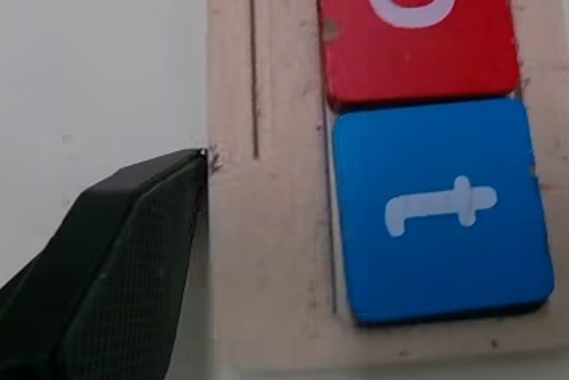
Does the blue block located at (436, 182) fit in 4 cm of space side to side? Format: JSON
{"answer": true}
